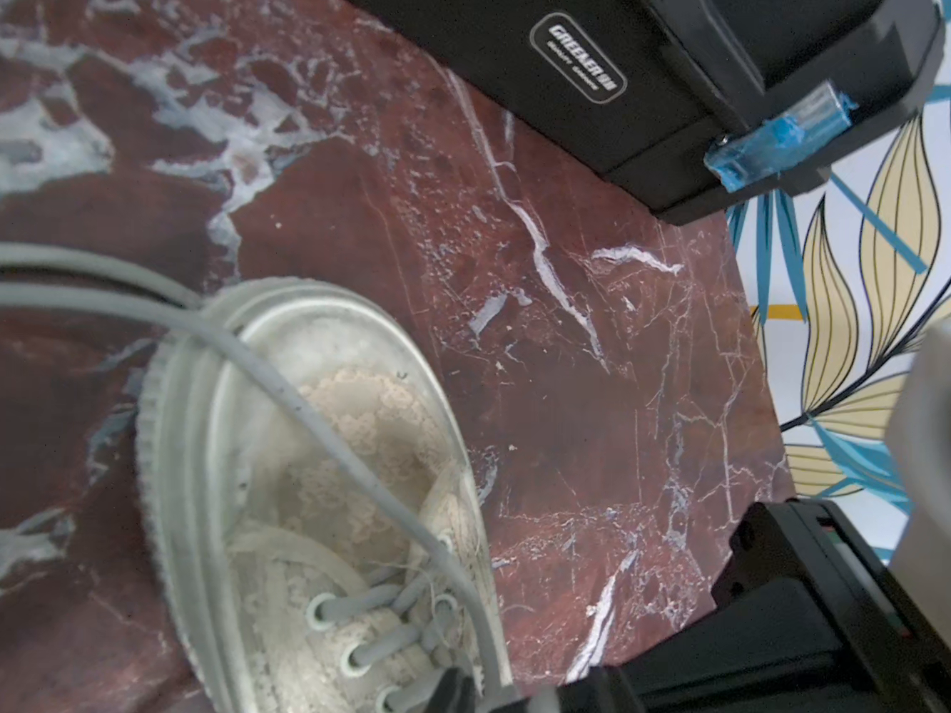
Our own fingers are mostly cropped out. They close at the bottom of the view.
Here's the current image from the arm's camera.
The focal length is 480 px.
**Question:** What would it take, sideways and vertically, for the arm to point at the black toolbox at (638, 73)?
**Answer:** right: 56 millimetres; up: 124 millimetres

**Question:** Is the pointing axis of your fingers within 29 millimetres of the shoe at (324, 625)? Yes or no?
**Answer:** no

